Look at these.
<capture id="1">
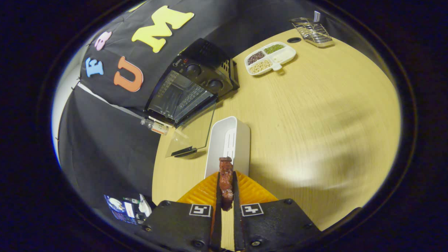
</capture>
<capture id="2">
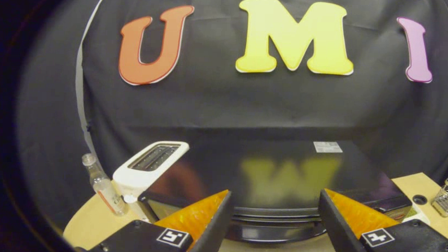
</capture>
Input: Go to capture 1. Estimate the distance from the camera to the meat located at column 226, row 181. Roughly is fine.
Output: 4 inches
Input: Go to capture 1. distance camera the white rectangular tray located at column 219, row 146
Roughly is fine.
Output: 10 inches
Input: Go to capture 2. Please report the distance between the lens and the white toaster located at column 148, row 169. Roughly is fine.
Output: 13 inches
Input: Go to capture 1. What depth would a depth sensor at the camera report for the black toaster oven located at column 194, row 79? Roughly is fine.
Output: 11 inches
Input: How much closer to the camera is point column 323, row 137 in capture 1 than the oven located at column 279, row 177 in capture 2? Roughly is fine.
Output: 4 inches
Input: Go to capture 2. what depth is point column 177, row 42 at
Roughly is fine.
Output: 19 inches
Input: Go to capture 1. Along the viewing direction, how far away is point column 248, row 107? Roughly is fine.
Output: 11 inches
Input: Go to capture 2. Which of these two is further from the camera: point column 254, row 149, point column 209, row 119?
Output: point column 209, row 119
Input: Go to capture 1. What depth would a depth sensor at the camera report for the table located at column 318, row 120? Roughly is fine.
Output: 5 inches
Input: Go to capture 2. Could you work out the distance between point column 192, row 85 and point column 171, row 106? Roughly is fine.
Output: 4 inches
